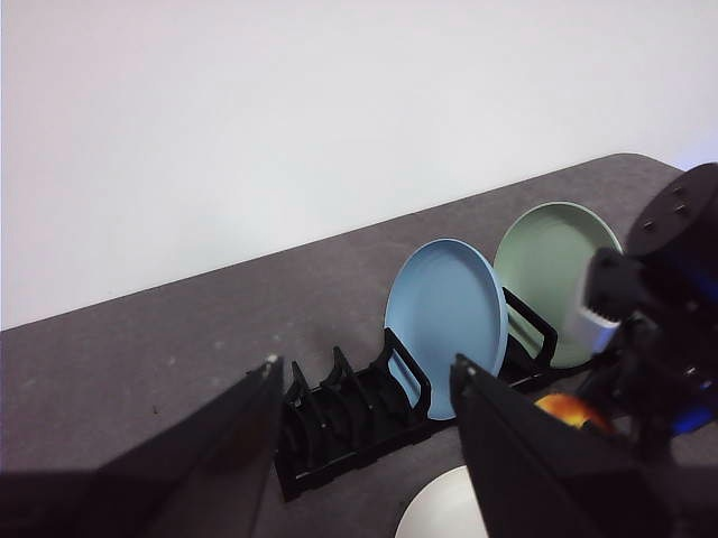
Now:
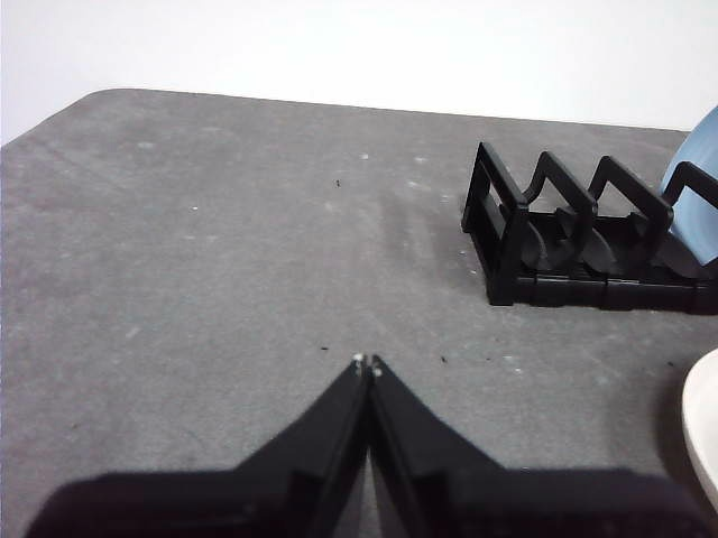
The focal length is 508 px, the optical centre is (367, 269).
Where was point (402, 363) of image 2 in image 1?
out of view
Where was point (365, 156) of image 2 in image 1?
[172, 360]
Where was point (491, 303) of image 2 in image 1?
[286, 500]
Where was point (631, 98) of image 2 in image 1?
[371, 204]
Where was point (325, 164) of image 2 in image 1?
[140, 387]
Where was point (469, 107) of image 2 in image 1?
[251, 252]
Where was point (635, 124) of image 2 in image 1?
[383, 219]
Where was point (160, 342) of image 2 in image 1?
out of view
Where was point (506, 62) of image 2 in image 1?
[265, 214]
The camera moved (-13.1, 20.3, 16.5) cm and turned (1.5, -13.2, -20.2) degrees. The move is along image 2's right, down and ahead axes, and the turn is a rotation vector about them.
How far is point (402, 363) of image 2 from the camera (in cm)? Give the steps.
Same point in image 1: out of view, so can't triangulate
Estimated depth ≈ 30.4 cm
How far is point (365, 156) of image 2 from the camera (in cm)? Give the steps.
Same point in image 1: (172, 360)
Lens distortion: small
Corrected for the turn = (172, 360) rotated by (-1.5, 13.2, 20.2) degrees = (275, 318)
Parallax in y = 318 − 156 = 162 px
Pixels from centre = 318 − 269 = 49 px
Depth = (focal length × move down − pixels from centre × move ahead) ÷ parallax = (508 × 20.3 − 49 × 16.5) ÷ 162 = (10312.4 − 808.5) ÷ 162 = 9503.9 ÷ 162 = 58.7 cm
